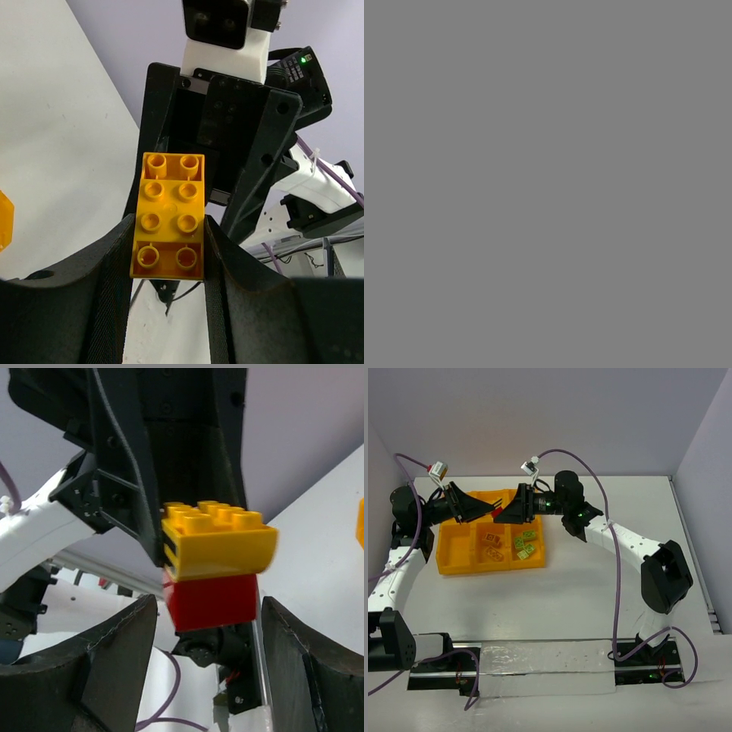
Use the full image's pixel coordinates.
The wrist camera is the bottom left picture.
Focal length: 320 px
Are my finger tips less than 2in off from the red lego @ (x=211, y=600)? yes
